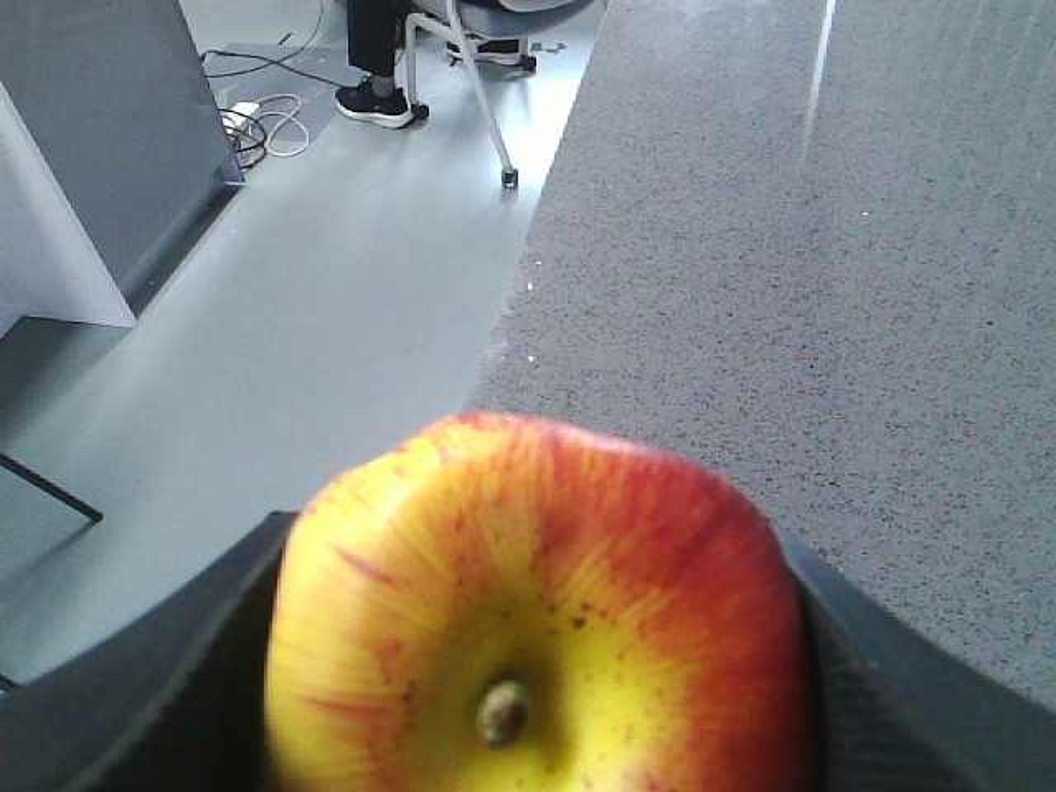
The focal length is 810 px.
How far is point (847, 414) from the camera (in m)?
0.571
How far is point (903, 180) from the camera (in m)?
0.759
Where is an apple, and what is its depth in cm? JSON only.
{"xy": [525, 603], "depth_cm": 9.0}
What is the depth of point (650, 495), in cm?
9.5
